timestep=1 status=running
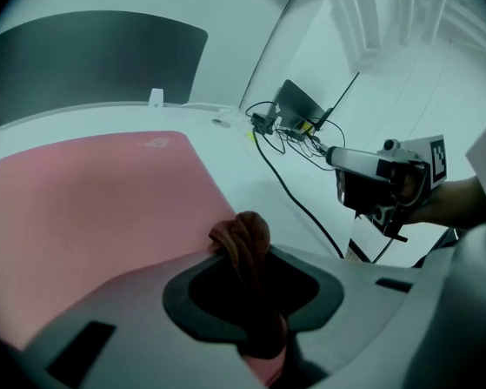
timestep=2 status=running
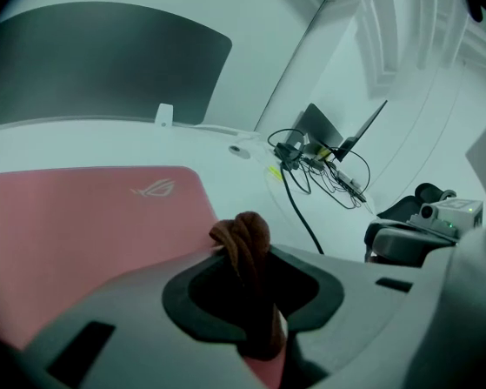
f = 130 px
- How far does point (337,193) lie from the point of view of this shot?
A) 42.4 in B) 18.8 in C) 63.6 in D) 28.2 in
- B
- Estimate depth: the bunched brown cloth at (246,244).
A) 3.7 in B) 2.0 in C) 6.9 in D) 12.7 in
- A
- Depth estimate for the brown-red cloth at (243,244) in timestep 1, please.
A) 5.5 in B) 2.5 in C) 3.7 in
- C
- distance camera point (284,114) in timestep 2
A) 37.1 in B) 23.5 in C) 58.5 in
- B
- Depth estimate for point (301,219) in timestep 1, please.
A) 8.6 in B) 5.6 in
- A
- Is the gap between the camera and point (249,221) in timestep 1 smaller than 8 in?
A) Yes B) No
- A
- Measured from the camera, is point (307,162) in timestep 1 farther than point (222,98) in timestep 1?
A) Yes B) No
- B
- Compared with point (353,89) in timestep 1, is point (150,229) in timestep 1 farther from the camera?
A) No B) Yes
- A
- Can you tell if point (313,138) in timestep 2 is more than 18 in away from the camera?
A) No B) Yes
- B
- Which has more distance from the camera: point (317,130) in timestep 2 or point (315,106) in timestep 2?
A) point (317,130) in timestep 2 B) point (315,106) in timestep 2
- A
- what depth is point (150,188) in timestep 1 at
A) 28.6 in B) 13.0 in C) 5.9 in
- C
